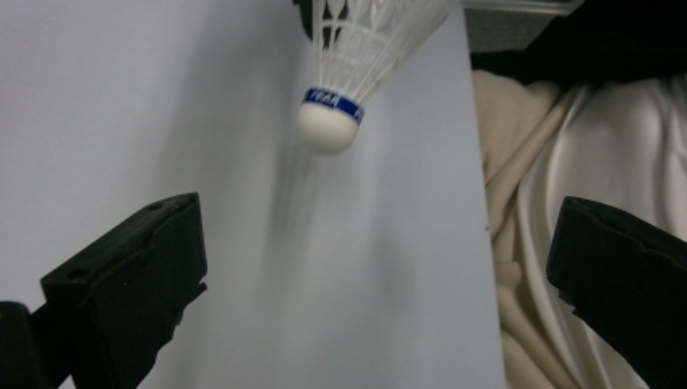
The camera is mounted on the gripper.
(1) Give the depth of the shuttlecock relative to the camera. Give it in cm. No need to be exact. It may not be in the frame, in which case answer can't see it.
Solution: Around 14 centimeters
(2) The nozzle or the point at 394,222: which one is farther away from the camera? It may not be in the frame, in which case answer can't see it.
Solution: can't see it
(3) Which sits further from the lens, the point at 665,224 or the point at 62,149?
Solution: The point at 62,149
